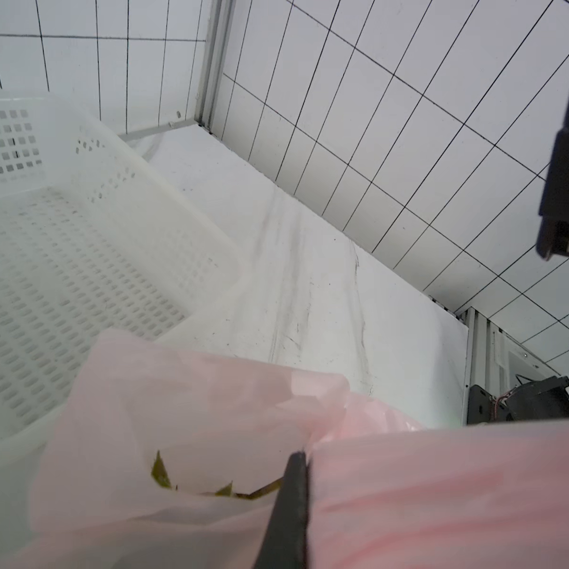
**please estimate depth for the white perforated basket located at (13, 238)
Use inches.**
Approximately 13.9 inches

**For the next grasp on the white perforated basket located at (13, 238), shift left or shift right?**
Left

